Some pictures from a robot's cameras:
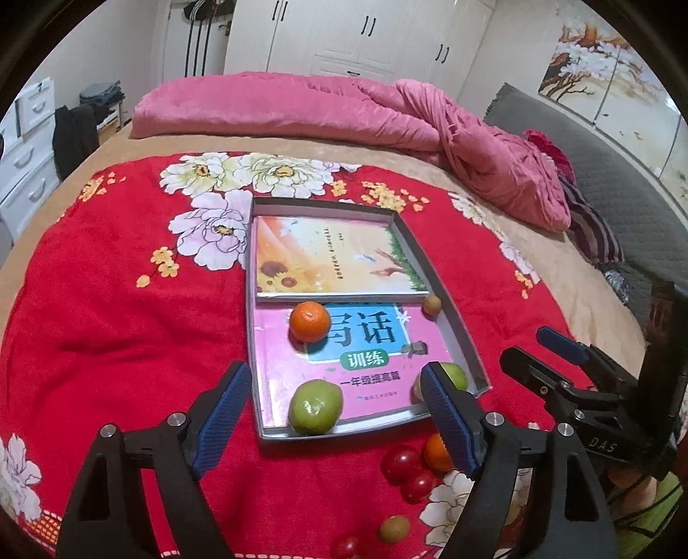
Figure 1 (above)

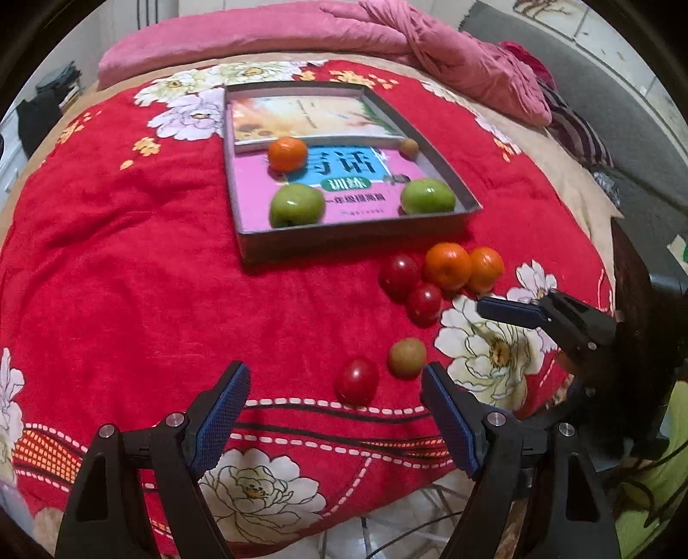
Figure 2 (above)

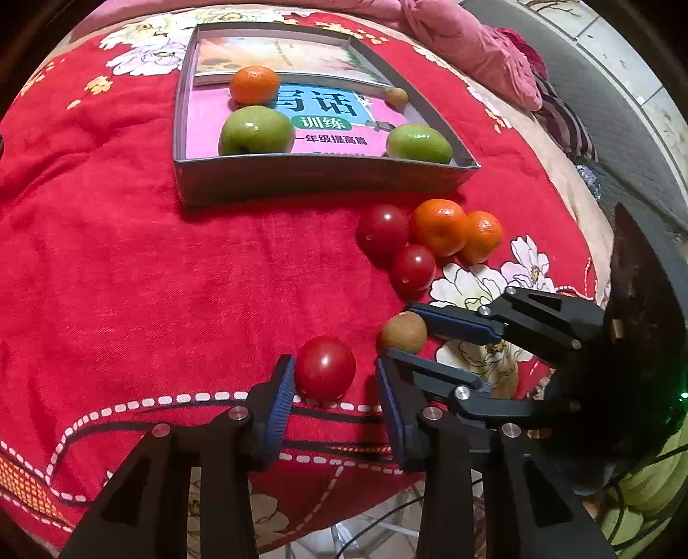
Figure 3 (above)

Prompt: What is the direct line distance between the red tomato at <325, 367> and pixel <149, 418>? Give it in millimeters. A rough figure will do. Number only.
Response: 86

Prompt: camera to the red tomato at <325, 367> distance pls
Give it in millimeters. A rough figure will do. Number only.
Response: 111

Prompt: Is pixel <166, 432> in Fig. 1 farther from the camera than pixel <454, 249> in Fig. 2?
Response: no

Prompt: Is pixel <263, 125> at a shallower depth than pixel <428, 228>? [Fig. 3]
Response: yes

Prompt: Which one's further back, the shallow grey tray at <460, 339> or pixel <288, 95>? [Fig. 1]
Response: pixel <288, 95>

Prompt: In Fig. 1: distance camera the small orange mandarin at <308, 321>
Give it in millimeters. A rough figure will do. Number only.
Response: 236

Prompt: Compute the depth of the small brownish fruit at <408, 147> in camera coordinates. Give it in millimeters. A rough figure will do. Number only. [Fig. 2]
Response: 280

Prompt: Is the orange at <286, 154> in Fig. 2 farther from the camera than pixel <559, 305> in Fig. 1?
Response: no

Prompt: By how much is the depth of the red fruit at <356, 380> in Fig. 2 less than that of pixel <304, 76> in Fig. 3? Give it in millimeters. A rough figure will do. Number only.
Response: 32

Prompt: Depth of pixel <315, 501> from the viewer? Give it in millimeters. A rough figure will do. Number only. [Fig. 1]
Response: 162

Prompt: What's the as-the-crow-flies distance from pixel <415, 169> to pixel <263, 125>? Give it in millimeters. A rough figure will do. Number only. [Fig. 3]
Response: 103

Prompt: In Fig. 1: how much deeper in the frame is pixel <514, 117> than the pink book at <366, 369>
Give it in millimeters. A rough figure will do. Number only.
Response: 1087

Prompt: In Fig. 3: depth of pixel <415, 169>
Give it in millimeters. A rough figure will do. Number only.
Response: 161

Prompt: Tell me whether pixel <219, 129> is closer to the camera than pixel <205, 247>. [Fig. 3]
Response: no

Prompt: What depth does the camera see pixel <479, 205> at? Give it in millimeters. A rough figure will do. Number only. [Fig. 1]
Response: 628

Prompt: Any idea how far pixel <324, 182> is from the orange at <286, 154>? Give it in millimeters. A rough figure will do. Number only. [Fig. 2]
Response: 46

